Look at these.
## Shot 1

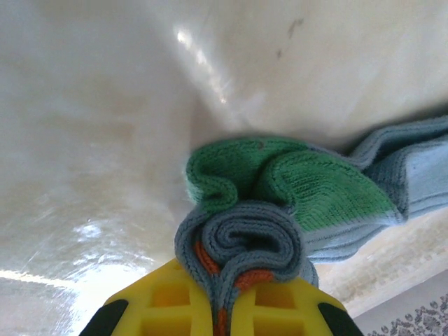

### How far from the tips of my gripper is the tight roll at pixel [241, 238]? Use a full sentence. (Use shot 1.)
The tight roll at pixel [241, 238] is located 2.2 centimetres from the end effector's fingertips.

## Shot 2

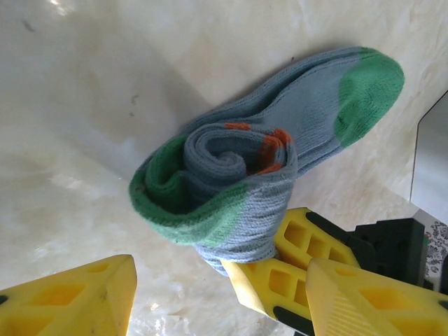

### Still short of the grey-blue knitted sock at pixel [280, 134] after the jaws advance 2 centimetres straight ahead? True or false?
true

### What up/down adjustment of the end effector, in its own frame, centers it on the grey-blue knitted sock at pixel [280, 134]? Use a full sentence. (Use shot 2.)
In end-effector coordinates, the vertical delta from the gripper's pointing axis to the grey-blue knitted sock at pixel [280, 134] is 3.7 centimetres up.

